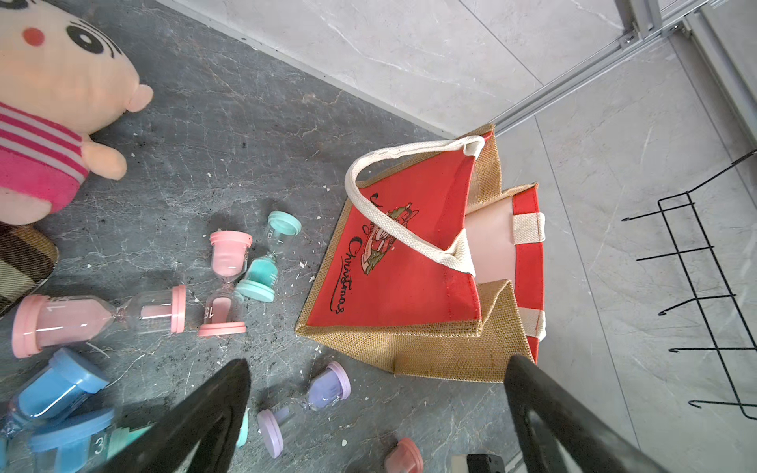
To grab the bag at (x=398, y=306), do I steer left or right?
That's right.
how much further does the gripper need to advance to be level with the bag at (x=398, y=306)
About 5.3 inches.
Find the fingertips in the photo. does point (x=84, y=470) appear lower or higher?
Point (x=84, y=470) is lower in the photo.
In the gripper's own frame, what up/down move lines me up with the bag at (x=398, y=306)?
The gripper should go 3.6 inches down.
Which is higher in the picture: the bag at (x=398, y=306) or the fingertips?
The bag at (x=398, y=306) is higher in the picture.
